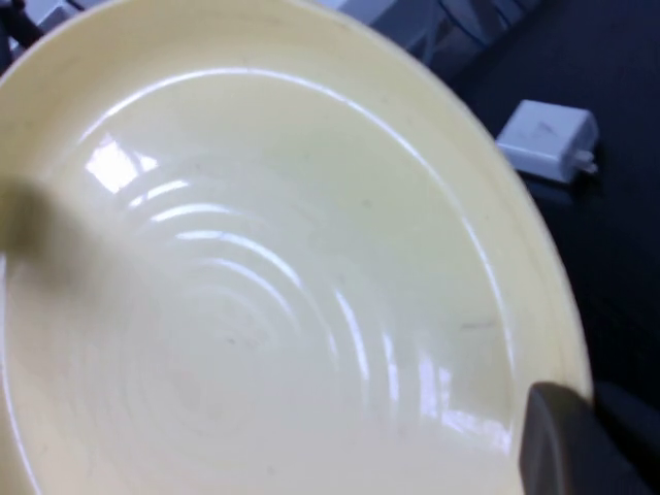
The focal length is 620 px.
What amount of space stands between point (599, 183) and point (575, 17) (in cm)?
17.5

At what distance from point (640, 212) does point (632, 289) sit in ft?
0.190

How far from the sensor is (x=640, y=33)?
0.486 m

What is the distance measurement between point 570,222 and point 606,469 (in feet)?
1.243

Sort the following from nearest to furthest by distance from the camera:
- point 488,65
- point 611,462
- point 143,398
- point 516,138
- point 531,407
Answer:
point 611,462
point 531,407
point 143,398
point 516,138
point 488,65

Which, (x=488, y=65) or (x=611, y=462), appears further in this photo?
(x=488, y=65)

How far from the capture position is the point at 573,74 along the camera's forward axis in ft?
1.636

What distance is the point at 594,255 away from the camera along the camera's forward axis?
41.4 cm

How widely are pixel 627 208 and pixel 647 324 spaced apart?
0.282 feet

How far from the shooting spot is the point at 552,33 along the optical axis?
20.91 inches

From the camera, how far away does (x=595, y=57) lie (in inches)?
19.54

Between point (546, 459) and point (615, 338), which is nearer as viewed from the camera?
point (546, 459)

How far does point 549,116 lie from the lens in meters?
0.456

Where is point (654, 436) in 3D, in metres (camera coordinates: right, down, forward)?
(0.048, 0.026, 0.093)

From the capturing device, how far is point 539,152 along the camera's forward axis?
0.444m

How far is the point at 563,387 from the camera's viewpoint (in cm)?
11.0

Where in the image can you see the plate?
(259, 290)

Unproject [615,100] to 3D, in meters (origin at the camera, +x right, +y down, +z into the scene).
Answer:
(0.213, -0.120, 0.468)
